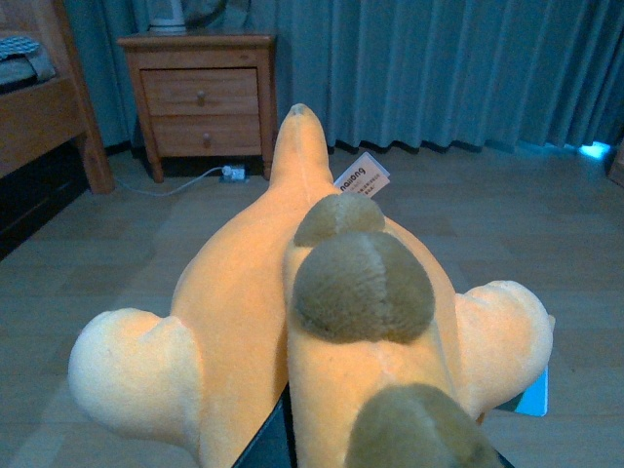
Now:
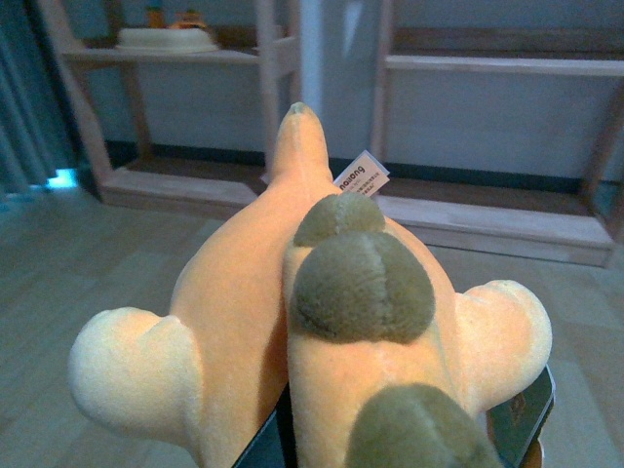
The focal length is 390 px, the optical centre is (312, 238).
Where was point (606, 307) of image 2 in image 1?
[608, 306]
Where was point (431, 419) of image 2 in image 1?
on the gripper
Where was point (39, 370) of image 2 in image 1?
[40, 371]
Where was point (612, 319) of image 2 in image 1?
[614, 318]
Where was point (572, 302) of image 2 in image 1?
[574, 302]
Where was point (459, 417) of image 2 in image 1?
on the gripper
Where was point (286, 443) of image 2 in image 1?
on the gripper
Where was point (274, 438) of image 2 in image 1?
on the gripper
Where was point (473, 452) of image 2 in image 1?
on the gripper
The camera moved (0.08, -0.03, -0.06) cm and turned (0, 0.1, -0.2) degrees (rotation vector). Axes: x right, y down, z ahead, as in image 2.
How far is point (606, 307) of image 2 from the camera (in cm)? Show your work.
Same point in image 1: (608, 306)
Lens distortion: small
With the camera's turn undone = (608, 306) rotated by (0, -0.1, 0.2) degrees = (607, 307)
Parallax in x = 607 - 606 = 1 px, too small to triangulate
Depth ≈ 84.1 cm
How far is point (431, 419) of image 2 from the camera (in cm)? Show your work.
Same point in image 1: it moves with the camera, so can't triangulate
Depth ≈ 5.6 cm
